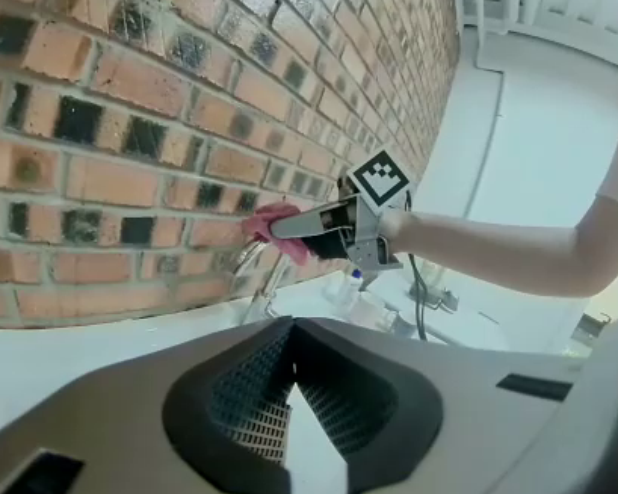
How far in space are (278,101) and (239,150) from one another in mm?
109

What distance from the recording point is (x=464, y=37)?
3.694 ft

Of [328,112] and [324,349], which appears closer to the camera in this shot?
[324,349]

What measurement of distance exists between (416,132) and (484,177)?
72.8cm

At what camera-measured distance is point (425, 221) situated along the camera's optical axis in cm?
29.5

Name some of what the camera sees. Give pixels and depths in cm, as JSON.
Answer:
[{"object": "cloth", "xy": [293, 250], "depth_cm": 32.7}, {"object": "chrome faucet", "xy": [269, 287], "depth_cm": 46.8}]

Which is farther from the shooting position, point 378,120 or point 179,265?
point 378,120

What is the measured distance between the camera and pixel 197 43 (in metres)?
0.19

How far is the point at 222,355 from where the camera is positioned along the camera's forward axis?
7.1cm

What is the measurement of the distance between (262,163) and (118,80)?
0.831 feet

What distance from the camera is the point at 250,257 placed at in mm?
334

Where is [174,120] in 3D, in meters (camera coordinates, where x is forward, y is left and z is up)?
(0.227, 0.169, 0.153)

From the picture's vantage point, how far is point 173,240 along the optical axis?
31.9 centimetres

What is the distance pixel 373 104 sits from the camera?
0.56 metres

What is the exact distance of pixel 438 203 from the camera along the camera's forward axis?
1440 millimetres

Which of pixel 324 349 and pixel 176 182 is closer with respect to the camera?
pixel 324 349

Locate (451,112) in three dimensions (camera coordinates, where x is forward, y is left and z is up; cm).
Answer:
(131.0, -104.9, 92.4)

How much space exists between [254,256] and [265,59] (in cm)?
30.2
